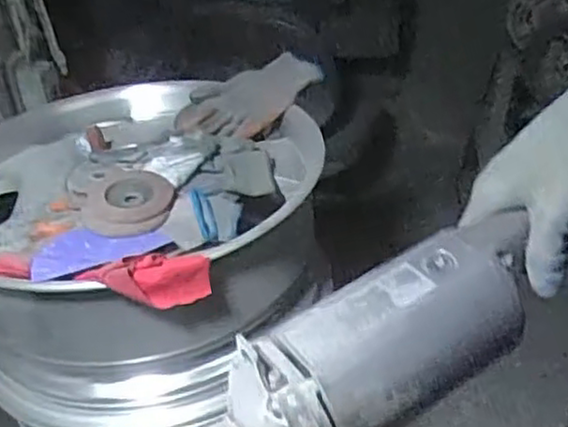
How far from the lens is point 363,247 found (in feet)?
7.00

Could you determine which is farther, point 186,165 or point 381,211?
point 381,211

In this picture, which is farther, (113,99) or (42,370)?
(113,99)

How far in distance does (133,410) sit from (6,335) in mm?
166

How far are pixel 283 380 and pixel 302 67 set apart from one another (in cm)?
66.4

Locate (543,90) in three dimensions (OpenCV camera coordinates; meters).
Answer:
(0.573, -0.272, 1.581)

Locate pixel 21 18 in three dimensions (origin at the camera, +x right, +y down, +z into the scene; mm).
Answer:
(-426, -316, 1147)

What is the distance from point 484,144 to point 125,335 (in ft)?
5.28

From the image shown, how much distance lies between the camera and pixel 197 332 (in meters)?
0.78

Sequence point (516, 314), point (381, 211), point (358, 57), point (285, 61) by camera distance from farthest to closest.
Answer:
point (381, 211) → point (358, 57) → point (285, 61) → point (516, 314)

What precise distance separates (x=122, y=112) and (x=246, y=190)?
29.5 centimetres

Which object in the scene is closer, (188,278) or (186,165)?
(188,278)

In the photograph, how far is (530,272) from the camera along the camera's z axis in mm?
505

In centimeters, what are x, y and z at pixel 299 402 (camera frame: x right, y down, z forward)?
(0.9, 11.2, 41.9)

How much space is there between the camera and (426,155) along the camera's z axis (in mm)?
2092

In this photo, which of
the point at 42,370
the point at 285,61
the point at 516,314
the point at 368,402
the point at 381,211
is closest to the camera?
the point at 368,402

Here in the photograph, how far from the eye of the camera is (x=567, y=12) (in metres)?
1.52

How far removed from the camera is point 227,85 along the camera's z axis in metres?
0.98

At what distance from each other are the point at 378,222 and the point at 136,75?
33.56 inches

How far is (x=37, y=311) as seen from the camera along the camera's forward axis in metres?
0.75

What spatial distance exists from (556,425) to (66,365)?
1.07m

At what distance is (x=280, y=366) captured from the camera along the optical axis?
1.413 ft

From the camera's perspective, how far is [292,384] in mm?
421
